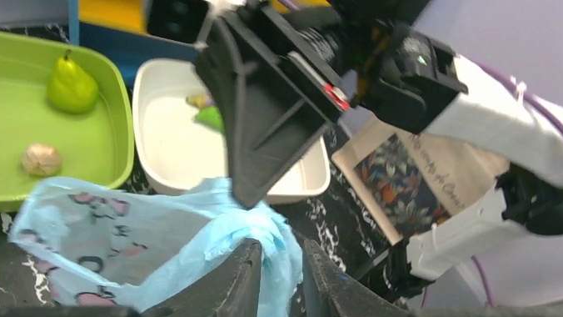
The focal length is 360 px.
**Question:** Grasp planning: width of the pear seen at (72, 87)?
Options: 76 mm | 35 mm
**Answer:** 76 mm

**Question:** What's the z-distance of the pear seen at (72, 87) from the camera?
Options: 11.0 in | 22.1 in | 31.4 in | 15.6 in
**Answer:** 22.1 in

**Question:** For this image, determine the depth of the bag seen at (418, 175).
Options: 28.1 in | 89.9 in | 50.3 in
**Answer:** 28.1 in

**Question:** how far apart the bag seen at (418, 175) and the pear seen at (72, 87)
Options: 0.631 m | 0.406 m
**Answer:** 0.631 m

